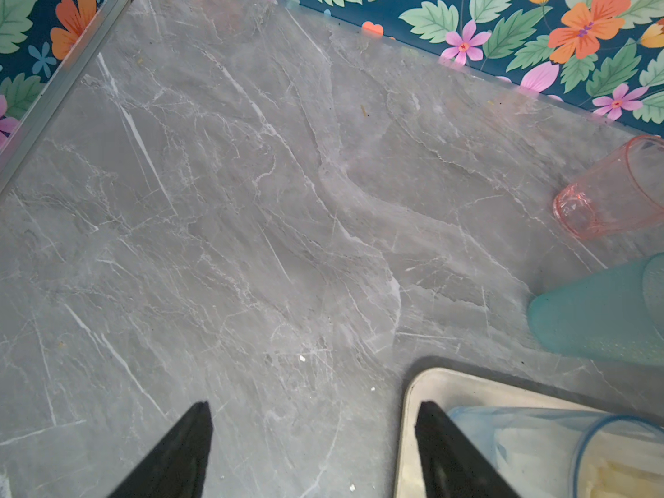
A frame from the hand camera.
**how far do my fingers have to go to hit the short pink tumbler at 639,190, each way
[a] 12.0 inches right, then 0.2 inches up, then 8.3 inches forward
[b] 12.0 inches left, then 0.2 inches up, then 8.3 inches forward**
a

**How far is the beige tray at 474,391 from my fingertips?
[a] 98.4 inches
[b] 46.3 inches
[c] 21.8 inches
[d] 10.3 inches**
d

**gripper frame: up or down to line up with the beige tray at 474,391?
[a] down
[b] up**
a

